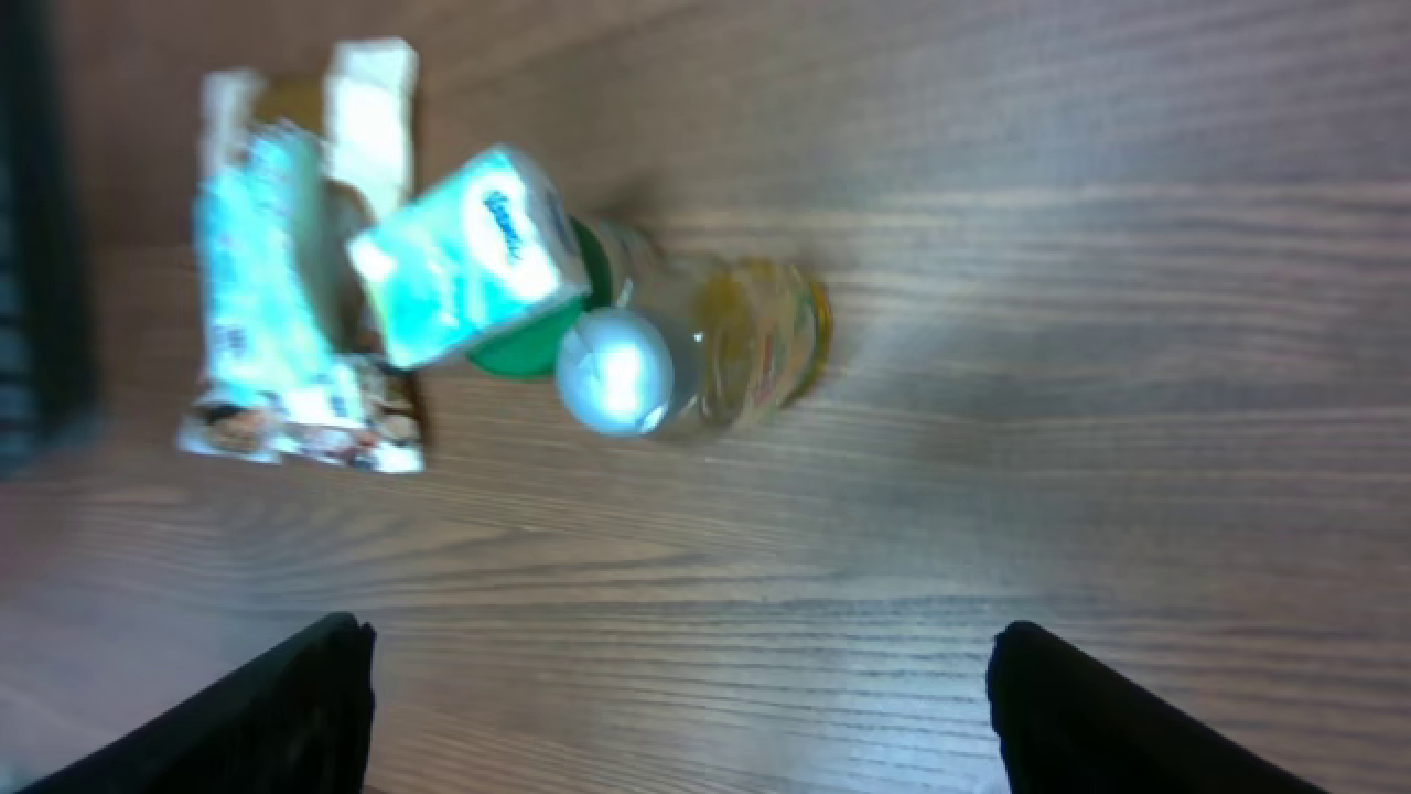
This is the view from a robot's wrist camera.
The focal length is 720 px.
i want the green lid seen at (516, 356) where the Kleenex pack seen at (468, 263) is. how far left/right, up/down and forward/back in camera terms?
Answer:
Left: 9 millimetres, up: 30 millimetres and back: 28 millimetres
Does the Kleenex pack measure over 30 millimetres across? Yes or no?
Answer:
Yes
